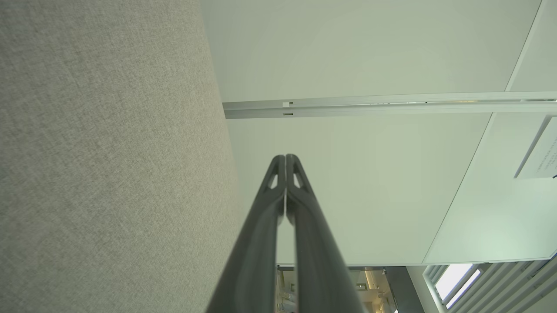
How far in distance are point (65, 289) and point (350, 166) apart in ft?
2.85

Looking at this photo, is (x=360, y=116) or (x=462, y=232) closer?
(x=360, y=116)

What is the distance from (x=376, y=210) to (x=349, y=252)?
34.5 centimetres

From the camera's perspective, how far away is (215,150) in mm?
366

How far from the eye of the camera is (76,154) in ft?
0.45

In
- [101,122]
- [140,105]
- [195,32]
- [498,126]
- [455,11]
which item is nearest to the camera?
[101,122]

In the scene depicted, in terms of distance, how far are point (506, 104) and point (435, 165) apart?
1.007ft

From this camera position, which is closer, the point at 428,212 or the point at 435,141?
the point at 435,141

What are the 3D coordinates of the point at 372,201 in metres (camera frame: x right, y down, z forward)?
(0.422, 0.241, 0.978)

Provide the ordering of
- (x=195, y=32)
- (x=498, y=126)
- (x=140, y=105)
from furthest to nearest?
(x=498, y=126)
(x=195, y=32)
(x=140, y=105)

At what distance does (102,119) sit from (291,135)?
690 millimetres

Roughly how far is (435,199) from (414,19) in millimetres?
775

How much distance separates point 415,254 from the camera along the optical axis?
1.18m

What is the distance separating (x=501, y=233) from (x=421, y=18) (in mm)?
1170

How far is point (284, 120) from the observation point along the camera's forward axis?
0.79 m

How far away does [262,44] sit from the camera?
649mm

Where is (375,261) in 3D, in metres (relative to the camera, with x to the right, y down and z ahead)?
(0.543, 0.650, 1.208)

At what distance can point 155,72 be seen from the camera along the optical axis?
21.3 cm

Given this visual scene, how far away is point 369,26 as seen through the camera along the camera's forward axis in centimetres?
61.1

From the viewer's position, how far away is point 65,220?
0.423 feet

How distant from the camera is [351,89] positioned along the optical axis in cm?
71.2

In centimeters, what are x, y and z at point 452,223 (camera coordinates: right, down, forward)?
(85.6, 37.4, 103.8)

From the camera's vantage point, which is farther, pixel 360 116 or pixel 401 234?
pixel 401 234
